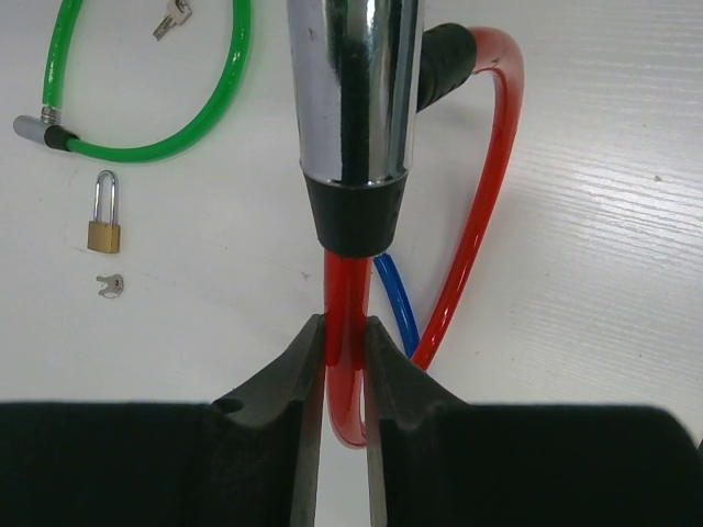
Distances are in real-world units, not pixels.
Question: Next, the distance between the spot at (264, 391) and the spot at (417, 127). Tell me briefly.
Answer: Straight line: 9.2 in.

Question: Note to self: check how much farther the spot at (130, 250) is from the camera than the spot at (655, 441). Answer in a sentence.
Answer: Depth difference is 13.8 in.

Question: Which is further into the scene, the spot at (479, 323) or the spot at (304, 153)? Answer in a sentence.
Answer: My answer is the spot at (479, 323).

